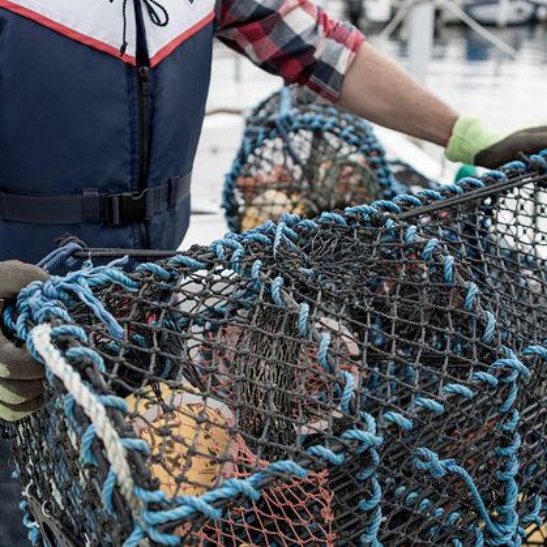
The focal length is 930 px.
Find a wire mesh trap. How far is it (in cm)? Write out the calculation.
Pixel: (307, 163)
Edge pixels: (231, 169), (424, 176)
Apparent span = sqrt((424 - 231)^2 + (176 - 169)^2) = 193 px
Actual span ≈ 39.1 cm
Distance from the camera = focal length * actual span / apparent span = 930 * 39.1 / 193 = 188.4 cm
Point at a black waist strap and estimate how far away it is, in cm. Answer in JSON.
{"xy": [69, 203], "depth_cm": 135.3}
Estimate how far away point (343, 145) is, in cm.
188.1
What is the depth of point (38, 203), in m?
1.34
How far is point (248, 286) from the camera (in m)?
1.06
